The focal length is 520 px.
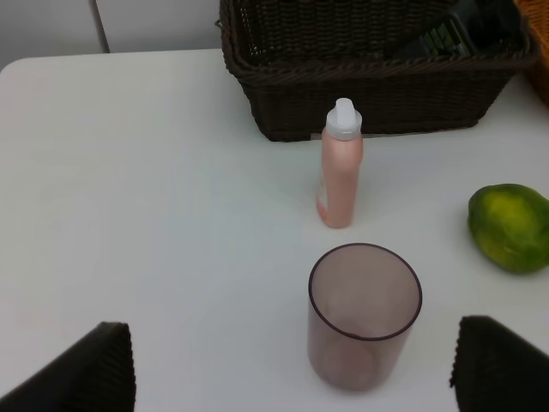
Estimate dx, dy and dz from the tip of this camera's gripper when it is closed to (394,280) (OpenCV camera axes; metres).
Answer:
(0.072, 0.016, 0.217)

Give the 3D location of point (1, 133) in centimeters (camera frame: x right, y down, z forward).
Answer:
(-29.0, -7.9, 54.9)

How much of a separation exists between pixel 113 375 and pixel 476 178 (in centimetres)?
46.9

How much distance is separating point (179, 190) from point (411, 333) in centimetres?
24.8

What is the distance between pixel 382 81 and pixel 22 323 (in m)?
0.364

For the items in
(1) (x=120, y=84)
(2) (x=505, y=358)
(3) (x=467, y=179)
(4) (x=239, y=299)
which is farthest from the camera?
(1) (x=120, y=84)

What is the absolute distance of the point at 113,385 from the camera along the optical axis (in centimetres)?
10.9

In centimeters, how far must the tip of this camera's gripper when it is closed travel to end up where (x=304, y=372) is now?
27.6

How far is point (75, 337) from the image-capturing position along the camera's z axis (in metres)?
0.401

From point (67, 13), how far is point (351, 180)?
17.00 inches

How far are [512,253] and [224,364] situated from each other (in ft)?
0.783

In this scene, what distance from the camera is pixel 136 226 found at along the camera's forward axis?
0.471 meters

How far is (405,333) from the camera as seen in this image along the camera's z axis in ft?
0.980

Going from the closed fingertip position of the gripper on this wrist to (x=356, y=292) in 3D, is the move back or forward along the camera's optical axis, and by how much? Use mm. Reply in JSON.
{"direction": "forward", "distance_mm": 250}

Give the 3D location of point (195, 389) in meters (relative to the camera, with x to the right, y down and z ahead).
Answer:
(-0.060, 0.129, 0.376)

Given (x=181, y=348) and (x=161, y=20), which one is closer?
(x=181, y=348)

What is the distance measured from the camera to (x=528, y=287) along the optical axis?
433 mm

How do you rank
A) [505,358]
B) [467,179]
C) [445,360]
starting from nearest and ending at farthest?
[505,358], [445,360], [467,179]

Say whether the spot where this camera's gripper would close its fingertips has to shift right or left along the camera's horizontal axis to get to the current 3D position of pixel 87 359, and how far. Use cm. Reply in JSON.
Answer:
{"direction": "left", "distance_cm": 4.0}

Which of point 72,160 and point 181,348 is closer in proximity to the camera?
point 181,348

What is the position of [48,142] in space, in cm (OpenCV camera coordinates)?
(-23.8, -6.9, 54.1)

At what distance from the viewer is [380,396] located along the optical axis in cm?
37.4

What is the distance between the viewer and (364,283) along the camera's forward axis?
0.364 meters

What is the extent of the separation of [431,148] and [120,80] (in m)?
0.361

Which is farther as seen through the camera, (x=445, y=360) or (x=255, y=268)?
(x=255, y=268)

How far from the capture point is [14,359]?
388 mm

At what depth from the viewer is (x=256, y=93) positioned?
0.483 meters
